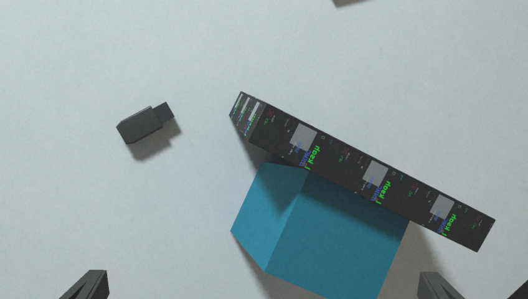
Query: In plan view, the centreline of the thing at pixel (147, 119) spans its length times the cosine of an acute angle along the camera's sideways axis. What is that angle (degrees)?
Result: 30
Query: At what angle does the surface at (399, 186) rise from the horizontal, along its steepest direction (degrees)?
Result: 10
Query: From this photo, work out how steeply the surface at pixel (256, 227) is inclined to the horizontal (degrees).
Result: 90
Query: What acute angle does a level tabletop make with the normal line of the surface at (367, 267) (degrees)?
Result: 90
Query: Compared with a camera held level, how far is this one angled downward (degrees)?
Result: 77
